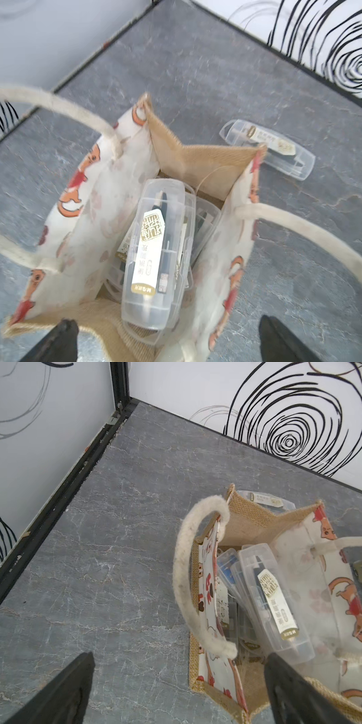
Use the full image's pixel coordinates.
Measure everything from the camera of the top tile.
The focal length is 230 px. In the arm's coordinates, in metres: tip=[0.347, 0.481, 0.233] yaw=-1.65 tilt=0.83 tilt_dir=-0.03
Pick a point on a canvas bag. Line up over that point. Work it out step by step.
Canvas bag: pixel (98, 195)
Going straight down, the gripper lands at: (177, 309)
Gap right in the picture: about -0.081 m
Gap up in the picture: about 0.100 m
Picture right, in the arm's axes = (cos(yaw), sin(yaw)) = (cos(-1.65), sin(-1.65)) = (-0.079, -0.997)
Picture up, in the arm's axes = (-sin(yaw), cos(yaw)) = (0.997, -0.079)
Move = gap right * picture right + gap up * picture up = -0.081 * (-0.079, -0.997) + 0.100 * (0.997, -0.079) = (0.106, 0.073) m
New position = tip + move = (0.347, 0.481) + (0.106, 0.073) = (0.453, 0.554) m
Distance to move = sqrt(0.106^2 + 0.073^2) = 0.129 m
Lined up already (within 0.02 m)? 0.129 >= 0.02, so no
